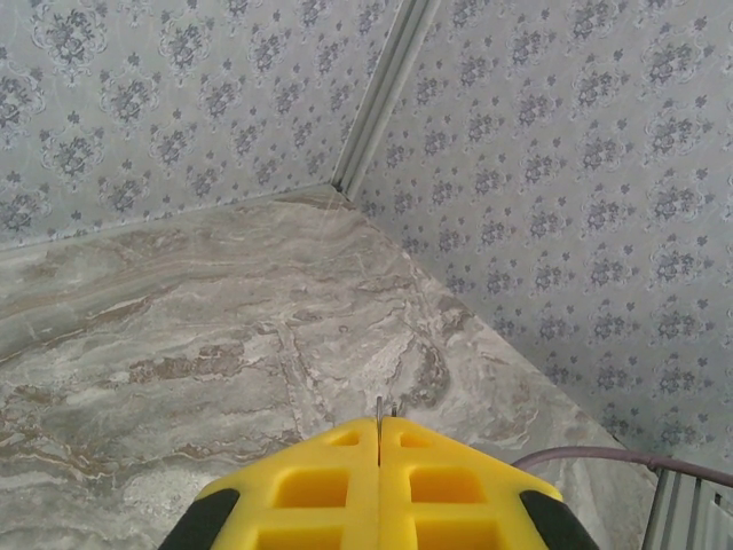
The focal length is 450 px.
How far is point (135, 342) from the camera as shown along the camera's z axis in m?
0.473

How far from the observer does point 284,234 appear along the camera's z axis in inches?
27.57

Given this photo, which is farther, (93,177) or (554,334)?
(554,334)

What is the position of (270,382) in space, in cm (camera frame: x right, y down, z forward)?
(-11.3, 11.9, 50.1)

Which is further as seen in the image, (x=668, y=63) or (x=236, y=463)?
(x=668, y=63)

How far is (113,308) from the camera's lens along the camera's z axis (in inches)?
19.36

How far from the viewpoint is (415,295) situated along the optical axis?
717 millimetres

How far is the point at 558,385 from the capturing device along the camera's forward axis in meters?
0.768

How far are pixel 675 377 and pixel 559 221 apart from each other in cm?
28.1

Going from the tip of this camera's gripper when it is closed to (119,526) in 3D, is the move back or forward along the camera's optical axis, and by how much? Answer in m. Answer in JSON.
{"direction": "forward", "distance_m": 0.260}

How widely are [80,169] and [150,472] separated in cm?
34.7

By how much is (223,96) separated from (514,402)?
1.882 ft

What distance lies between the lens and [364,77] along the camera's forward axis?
2.508ft

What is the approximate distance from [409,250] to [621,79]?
0.445m

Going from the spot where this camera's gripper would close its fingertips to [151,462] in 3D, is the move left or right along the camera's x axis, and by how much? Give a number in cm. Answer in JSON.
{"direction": "left", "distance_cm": 19.7}

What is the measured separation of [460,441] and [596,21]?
57.0cm

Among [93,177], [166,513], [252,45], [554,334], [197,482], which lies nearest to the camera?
[166,513]

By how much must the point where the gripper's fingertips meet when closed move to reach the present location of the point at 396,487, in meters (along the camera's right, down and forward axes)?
(0.002, -0.004, -0.028)

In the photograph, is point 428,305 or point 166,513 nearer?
point 166,513

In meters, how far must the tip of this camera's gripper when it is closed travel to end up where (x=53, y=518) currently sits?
0.380

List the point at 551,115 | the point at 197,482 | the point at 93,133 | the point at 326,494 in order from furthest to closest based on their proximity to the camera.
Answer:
the point at 551,115, the point at 93,133, the point at 197,482, the point at 326,494

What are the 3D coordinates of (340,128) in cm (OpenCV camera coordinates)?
(-5.7, -26.6, 81.4)

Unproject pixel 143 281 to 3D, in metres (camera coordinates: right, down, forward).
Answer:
(-0.273, 0.007, 0.533)

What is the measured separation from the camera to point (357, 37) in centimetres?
68.9

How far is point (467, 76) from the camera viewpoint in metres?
0.712

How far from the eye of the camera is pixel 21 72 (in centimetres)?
41.0

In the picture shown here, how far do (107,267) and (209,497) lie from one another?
550 mm
